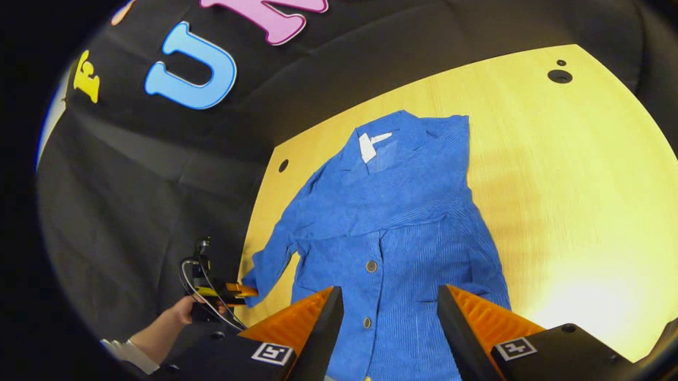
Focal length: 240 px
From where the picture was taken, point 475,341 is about 7 cm away.
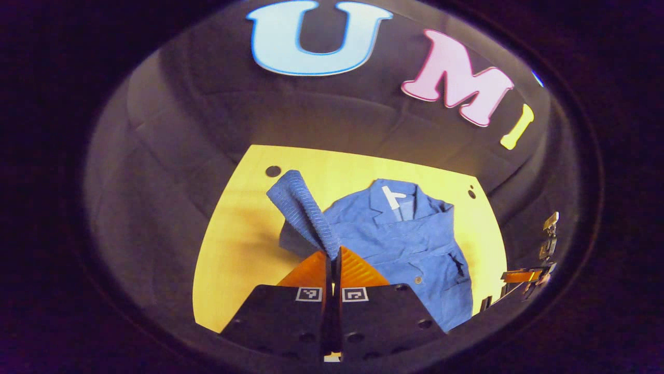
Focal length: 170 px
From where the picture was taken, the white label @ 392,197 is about 49 cm away.
